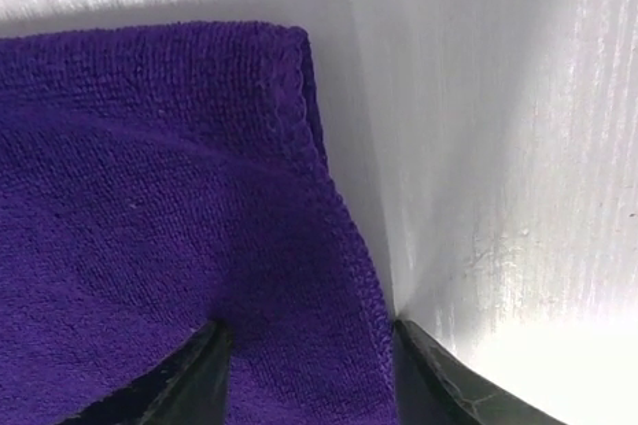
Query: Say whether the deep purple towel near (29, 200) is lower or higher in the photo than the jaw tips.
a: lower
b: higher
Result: b
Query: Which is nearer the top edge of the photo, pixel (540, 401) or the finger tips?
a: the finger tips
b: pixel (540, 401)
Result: a
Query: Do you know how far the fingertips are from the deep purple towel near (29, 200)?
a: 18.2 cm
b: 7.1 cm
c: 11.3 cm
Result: b
